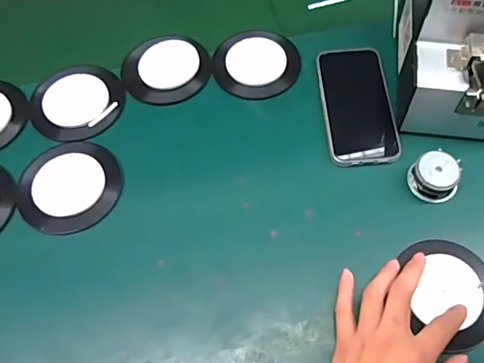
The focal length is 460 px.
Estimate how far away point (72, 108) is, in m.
0.490
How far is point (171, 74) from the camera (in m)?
0.505
